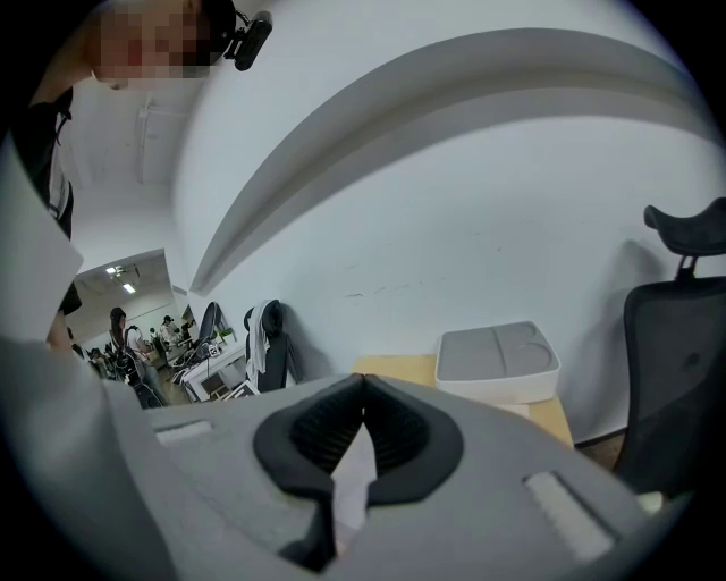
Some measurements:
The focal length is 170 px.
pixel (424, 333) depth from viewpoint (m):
0.523
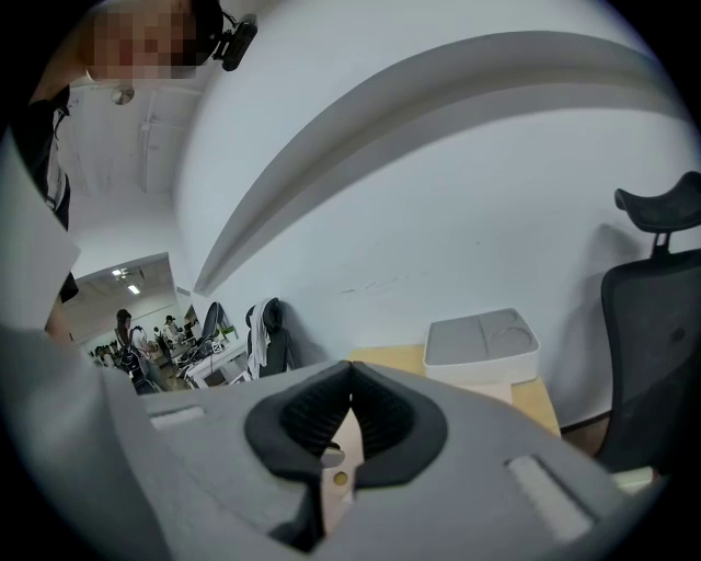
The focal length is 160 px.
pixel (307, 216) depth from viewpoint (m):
0.643
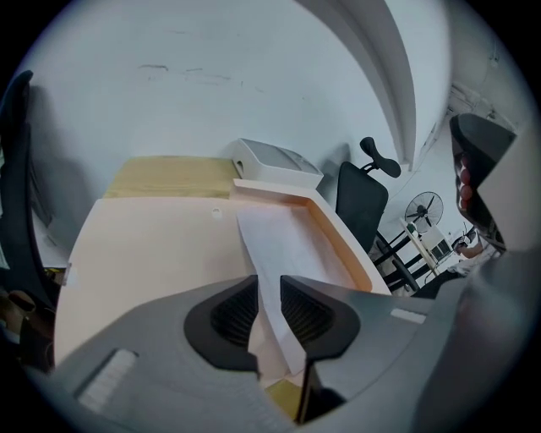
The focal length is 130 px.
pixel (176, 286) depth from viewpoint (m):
0.134
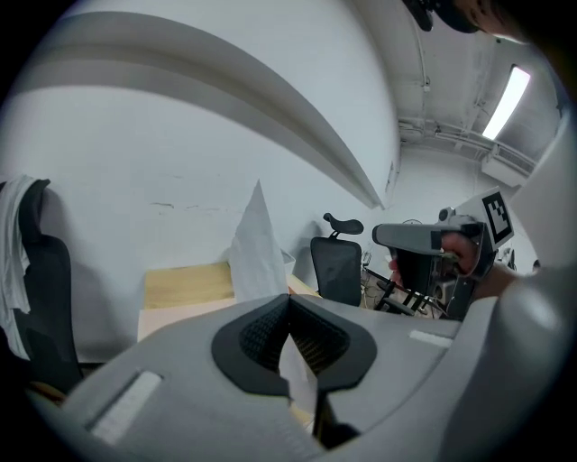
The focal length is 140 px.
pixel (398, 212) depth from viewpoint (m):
2.672
